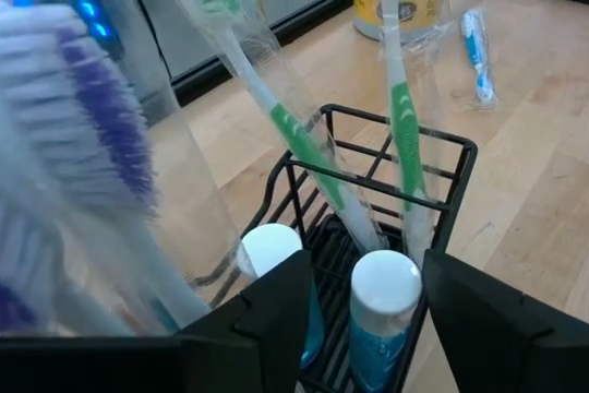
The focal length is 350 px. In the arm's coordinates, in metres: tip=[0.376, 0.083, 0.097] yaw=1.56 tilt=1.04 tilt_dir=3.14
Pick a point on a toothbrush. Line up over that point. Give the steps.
Toothbrush: pixel (404, 116)
Spot straight below the gripper: (365, 268)
Offset right in the image ≈ 0.018 m
Offset up in the image ≈ 0.061 m
Image right, in the arm's axes = (cos(yaw), sin(yaw)) = (cos(1.56), sin(1.56)) = (0.011, 1.000)
Image up, in the arm's axes = (-sin(yaw), cos(yaw)) = (-1.000, 0.011)
Move = offset right × image right + offset up × image up = 0.018 × (0.011, 1.000) + 0.061 × (-1.000, 0.011) = (-0.061, 0.019) m
Target = tip + move = (0.376, 0.083) + (-0.061, 0.019) = (0.315, 0.102) m
Distance to move = √((-0.061)² + 0.019²) = 0.064 m
Lined up to begin with (within 0.02 m)? 0.064 ≥ 0.02, so no
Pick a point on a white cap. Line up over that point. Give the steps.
White cap: pixel (387, 284)
Spot straight below the gripper: (365, 268)
Offset right in the image ≈ 0.007 m
Offset up in the image ≈ -0.005 m
Image right, in the arm's axes = (cos(yaw), sin(yaw)) = (cos(1.56), sin(1.56)) = (0.011, 1.000)
Image up, in the arm's axes = (-sin(yaw), cos(yaw)) = (-1.000, 0.011)
Move = offset right × image right + offset up × image up = 0.007 × (0.011, 1.000) + (-0.005) × (-1.000, 0.011) = (0.005, 0.007) m
Target = tip + move = (0.376, 0.083) + (0.005, 0.007) = (0.381, 0.090) m
Distance to move = √(0.005² + 0.007²) = 0.009 m
Lined up to begin with (within 0.02 m)? 0.009 < 0.02, so yes
